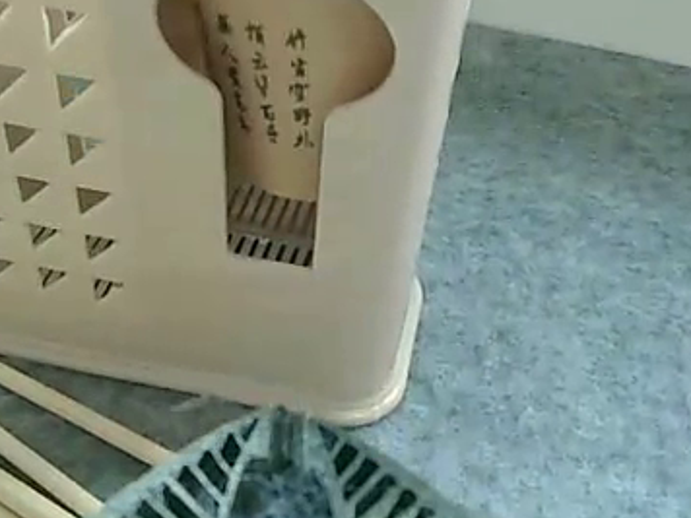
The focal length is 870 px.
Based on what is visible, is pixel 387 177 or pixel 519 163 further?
pixel 519 163

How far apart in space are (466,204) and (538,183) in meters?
0.04

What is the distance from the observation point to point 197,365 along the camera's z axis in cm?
25.1

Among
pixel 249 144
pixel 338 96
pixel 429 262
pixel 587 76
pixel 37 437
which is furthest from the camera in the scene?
pixel 587 76

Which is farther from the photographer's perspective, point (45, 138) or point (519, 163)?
point (519, 163)

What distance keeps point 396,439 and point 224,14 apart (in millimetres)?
128

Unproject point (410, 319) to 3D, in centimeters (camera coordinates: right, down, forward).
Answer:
(2.1, 1.9, 28.0)

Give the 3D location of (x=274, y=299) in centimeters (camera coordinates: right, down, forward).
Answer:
(-1.8, 1.1, 22.7)

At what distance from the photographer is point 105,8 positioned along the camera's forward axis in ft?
0.59

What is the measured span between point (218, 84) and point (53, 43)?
3.6 cm

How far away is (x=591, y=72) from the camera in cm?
41.8

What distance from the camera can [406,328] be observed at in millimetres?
276

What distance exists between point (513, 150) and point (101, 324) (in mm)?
193

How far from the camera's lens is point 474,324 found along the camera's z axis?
0.937ft

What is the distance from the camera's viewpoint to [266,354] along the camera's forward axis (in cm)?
24.2

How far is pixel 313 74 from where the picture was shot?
18.5 cm

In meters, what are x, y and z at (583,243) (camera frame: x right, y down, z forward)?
(0.088, -0.006, 0.322)

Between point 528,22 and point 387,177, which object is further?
point 528,22

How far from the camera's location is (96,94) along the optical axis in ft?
0.64

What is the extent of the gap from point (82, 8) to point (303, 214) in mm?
69

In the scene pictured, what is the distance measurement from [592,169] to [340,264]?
0.18 metres

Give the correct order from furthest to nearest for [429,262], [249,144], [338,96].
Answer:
[429,262] > [249,144] > [338,96]

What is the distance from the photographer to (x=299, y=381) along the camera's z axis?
9.72 inches
